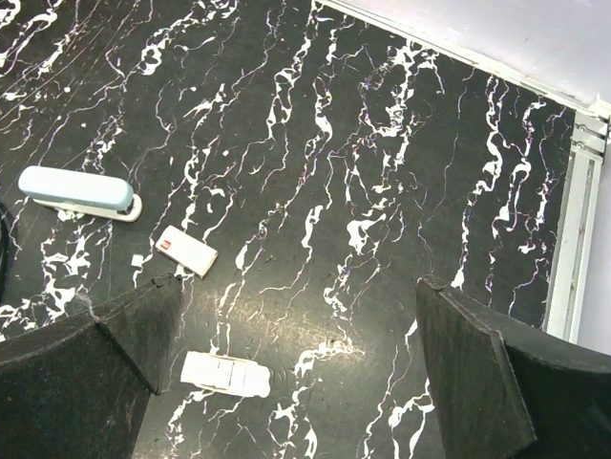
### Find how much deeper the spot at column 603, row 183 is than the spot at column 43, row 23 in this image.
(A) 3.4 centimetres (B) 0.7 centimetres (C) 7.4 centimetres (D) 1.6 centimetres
(C)

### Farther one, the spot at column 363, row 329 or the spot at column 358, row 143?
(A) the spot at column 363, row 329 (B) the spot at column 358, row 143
(B)

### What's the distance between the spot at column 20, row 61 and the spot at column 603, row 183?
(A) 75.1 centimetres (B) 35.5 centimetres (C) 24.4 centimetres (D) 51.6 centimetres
(A)

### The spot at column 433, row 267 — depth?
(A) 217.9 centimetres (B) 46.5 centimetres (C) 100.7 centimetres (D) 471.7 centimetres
(B)

